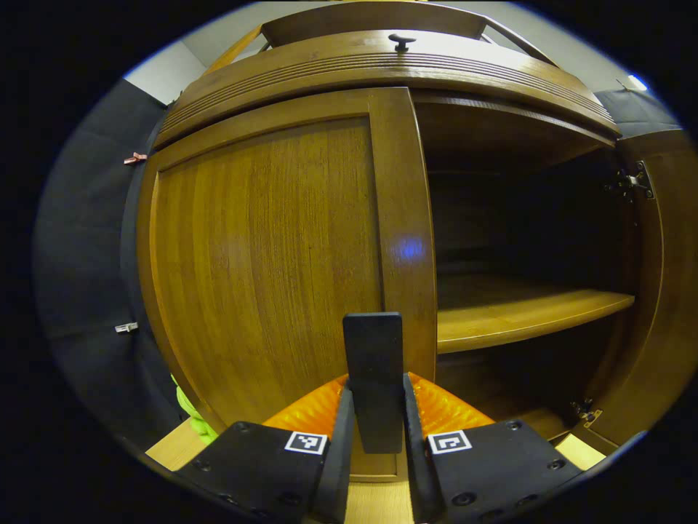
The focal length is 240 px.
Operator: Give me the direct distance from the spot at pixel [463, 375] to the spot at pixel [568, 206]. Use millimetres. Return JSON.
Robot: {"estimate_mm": 468}
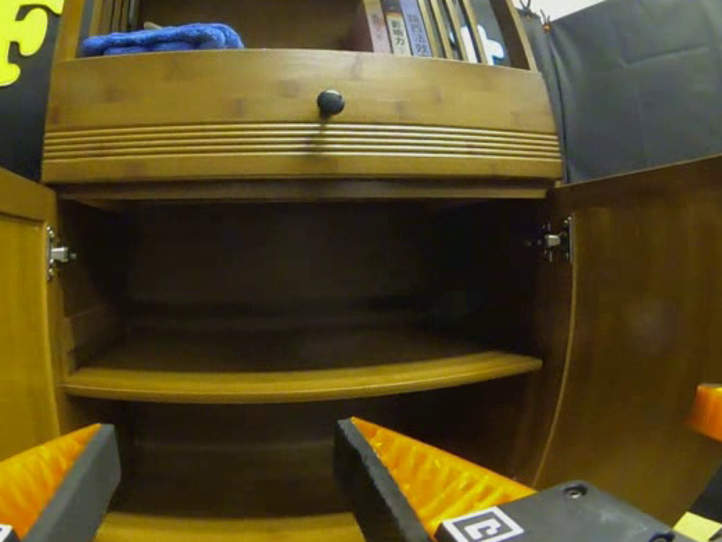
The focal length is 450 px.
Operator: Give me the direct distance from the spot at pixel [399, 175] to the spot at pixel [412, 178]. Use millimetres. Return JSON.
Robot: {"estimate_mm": 17}
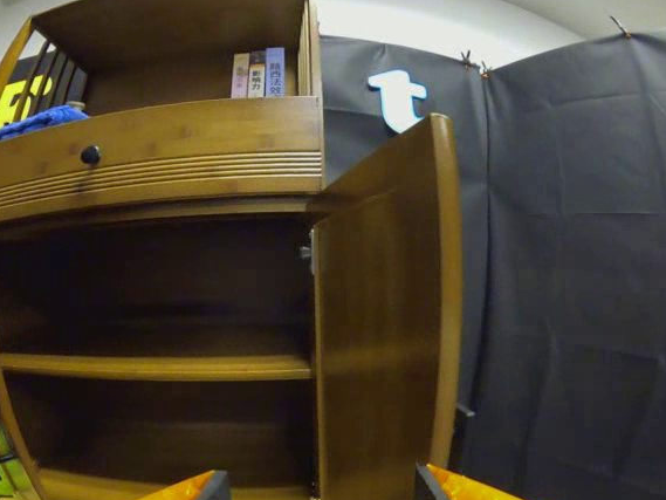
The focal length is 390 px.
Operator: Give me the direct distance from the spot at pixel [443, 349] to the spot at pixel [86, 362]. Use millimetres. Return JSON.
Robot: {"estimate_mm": 497}
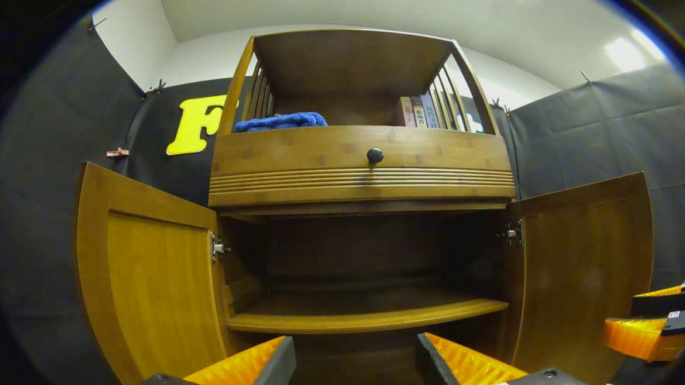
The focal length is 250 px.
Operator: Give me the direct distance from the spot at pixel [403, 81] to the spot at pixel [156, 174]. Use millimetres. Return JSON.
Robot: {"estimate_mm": 1012}
